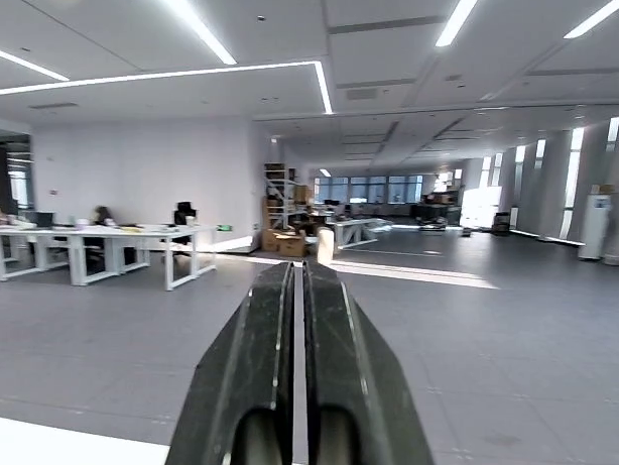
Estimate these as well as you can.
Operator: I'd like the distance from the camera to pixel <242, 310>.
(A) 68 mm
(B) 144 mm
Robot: (A)
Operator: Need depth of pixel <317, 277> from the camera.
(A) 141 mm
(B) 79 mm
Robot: (B)
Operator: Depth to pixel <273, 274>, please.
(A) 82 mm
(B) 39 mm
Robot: (A)
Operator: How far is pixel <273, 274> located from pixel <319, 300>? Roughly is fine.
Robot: 17 mm
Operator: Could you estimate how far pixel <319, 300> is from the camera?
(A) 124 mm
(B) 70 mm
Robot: (B)
